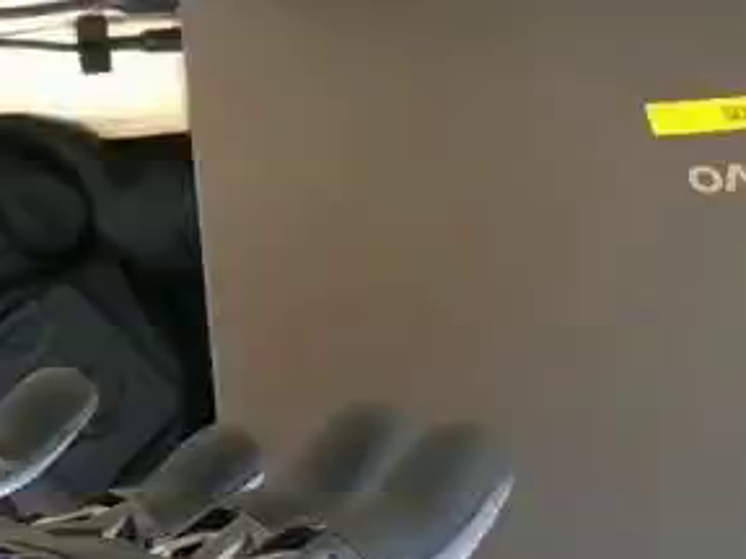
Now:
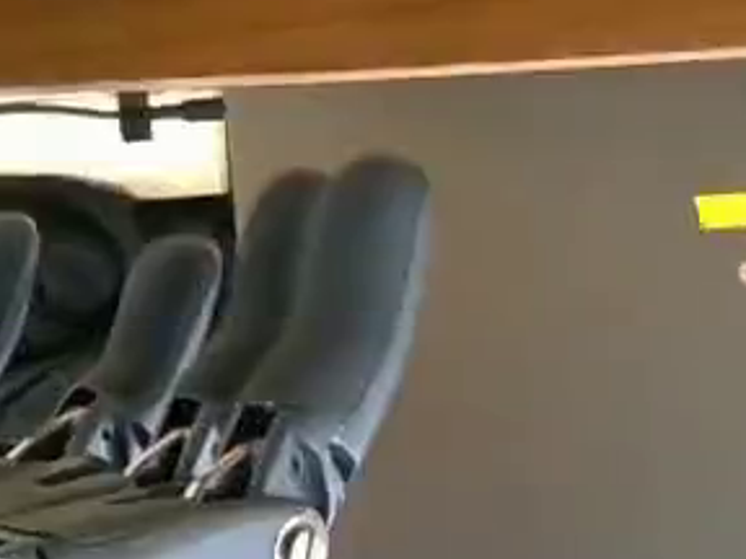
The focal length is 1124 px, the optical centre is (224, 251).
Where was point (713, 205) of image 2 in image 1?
[664, 113]
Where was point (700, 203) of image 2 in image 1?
[651, 110]
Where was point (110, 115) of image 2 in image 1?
[69, 47]
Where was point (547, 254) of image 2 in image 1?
[501, 163]
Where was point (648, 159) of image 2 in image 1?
[601, 69]
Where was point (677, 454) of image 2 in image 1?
[629, 352]
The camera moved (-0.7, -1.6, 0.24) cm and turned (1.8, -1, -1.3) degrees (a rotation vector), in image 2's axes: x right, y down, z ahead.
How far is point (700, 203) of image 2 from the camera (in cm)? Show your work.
Match in image 1: (651, 110)
Lens distortion: small
Corrected for the turn = (651, 110) rotated by (-1.8, 1, 1.3) degrees = (675, 155)
Parallax in y = 155 - 203 = -48 px
Pixels from centre = 155 - 251 = -96 px
Depth = (focal length * move down - pixels from centre * move ahead) / parallax = (1124 * (-1.6) - (-96) * 0.24) / (-48) = (-1798.4 - (-23.04)) / (-48) = -1775.36 / (-48) = 37.0 cm
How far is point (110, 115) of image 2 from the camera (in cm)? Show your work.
Match in image 1: (69, 47)
Lens distortion: small
Corrected for the turn = (69, 47) rotated by (-1.8, 1, 1.3) degrees = (94, 80)
Parallax in y = 80 - 115 = -35 px
Pixels from centre = 80 - 251 = -171 px
Depth = (focal length * move down - pixels from centre * move ahead) / parallax = (1124 * (-1.6) - (-171) * 0.24) / (-35) = (-1798.4 - (-41.04)) / (-35) = -1757.36 / (-35) = 50.2 cm
